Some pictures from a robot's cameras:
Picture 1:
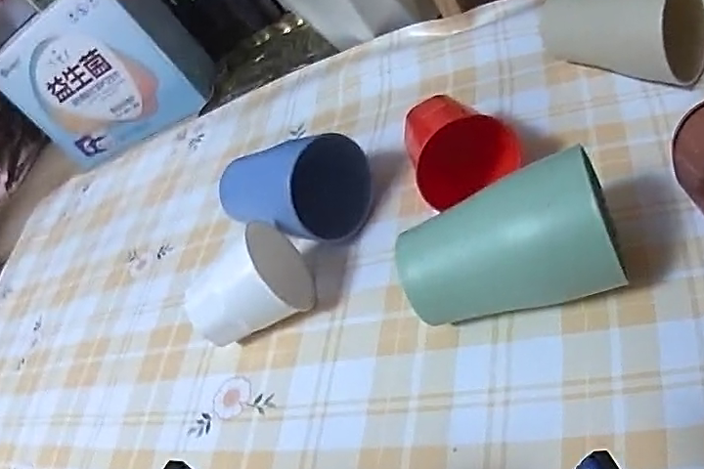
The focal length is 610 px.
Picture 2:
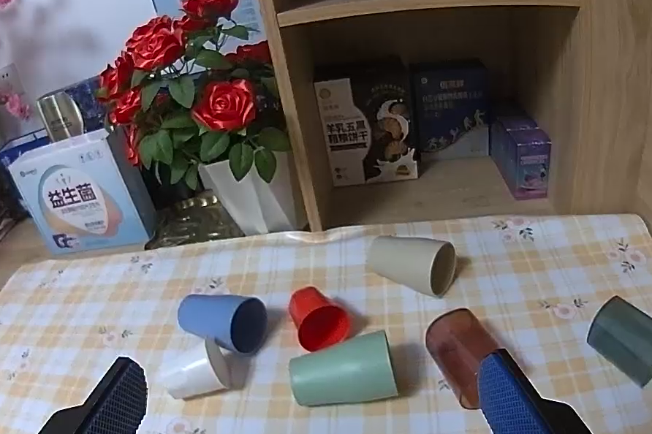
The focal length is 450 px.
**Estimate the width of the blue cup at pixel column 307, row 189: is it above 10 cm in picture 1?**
No.

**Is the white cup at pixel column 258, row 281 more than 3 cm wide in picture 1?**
Yes.

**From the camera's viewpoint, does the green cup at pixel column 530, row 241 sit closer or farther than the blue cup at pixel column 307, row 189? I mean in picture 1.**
Closer.

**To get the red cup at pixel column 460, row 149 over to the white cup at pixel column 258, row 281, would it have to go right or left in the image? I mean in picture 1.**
Left.

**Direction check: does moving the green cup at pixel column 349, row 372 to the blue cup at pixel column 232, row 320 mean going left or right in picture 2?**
Left.

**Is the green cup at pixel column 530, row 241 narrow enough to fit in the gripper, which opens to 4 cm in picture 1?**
No.

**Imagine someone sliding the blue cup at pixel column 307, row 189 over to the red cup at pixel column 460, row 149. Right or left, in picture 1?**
Right.

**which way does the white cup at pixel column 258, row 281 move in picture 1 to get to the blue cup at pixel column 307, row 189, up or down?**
Up.

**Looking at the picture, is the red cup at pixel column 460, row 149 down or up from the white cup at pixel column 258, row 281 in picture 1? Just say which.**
Up.

